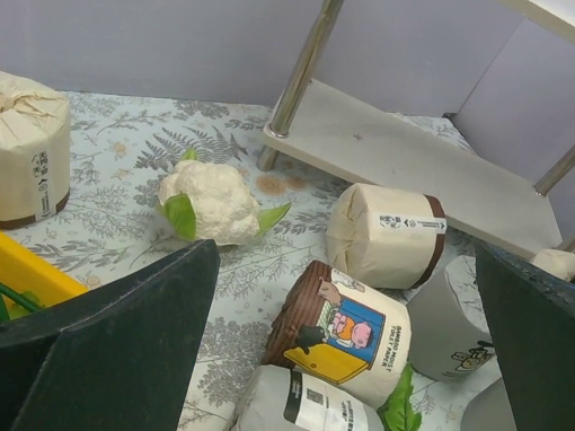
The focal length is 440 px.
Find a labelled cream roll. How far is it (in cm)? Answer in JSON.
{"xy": [385, 234], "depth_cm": 49.2}
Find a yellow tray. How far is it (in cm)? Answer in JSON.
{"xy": [26, 273], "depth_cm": 35.0}
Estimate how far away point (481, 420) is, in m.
0.456
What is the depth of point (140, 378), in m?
0.097
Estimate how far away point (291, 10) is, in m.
0.656
